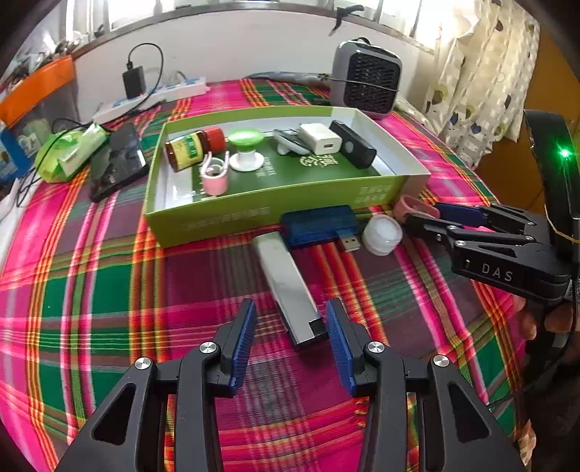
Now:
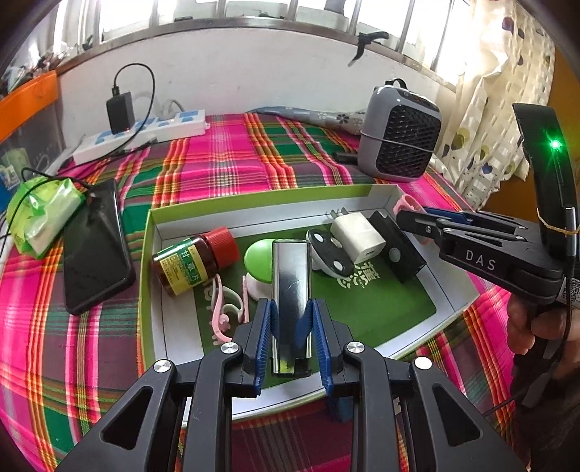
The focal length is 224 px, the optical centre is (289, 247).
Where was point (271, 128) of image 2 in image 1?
[261, 87]
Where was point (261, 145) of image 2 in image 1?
[252, 97]
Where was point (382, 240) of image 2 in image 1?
[338, 137]
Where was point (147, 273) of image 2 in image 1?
[160, 152]
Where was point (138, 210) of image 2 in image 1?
[153, 137]
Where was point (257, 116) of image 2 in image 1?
[251, 80]
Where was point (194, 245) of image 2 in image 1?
[196, 134]
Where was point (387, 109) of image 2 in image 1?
[347, 57]
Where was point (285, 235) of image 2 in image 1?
[263, 139]
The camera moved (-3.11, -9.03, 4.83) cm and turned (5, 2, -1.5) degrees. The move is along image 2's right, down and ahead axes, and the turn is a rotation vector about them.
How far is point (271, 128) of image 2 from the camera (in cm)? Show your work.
Match in image 1: (261, 87)
Lens distortion: too large to triangulate
Estimated depth ≈ 35.0 cm
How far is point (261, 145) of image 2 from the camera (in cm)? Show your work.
Match in image 1: (252, 97)
Lens distortion: too large to triangulate
Estimated depth ≈ 30.1 cm
